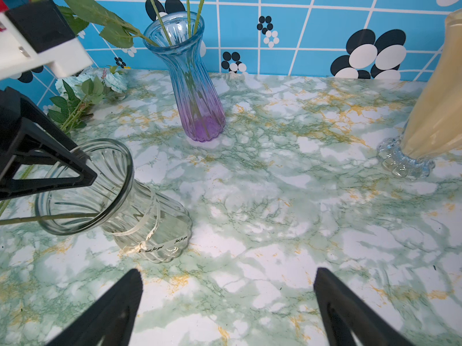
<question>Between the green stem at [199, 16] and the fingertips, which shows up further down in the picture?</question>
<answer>The fingertips.</answer>
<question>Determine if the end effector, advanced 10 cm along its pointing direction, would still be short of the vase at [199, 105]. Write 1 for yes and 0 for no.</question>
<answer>1</answer>
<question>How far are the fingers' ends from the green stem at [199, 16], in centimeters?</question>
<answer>33.2 cm.</answer>
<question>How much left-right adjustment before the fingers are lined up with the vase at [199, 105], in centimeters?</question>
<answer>Left: 5.0 cm.</answer>
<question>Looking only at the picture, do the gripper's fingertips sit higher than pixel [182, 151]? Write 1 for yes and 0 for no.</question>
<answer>0.</answer>
